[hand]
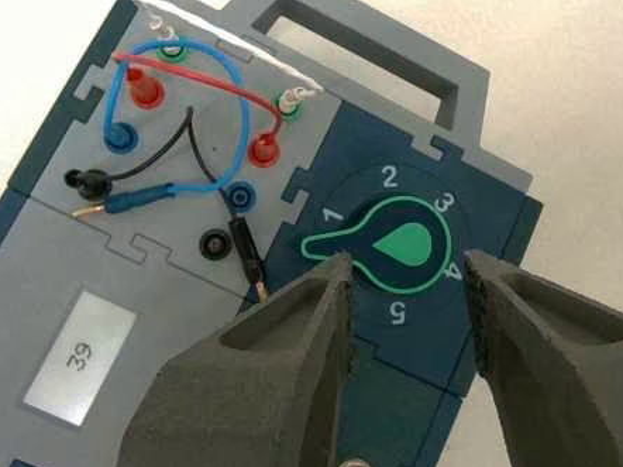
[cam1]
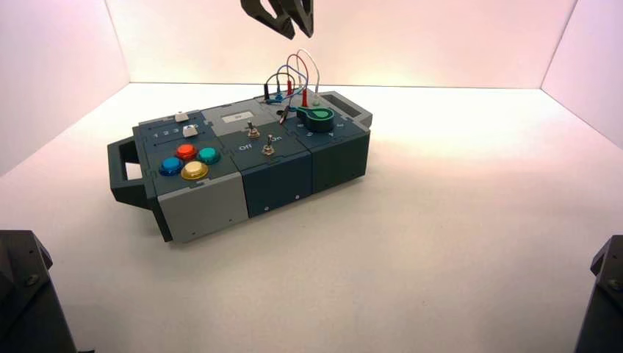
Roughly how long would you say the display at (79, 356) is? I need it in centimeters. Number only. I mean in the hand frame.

5.1

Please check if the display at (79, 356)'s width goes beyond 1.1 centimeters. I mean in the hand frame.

yep

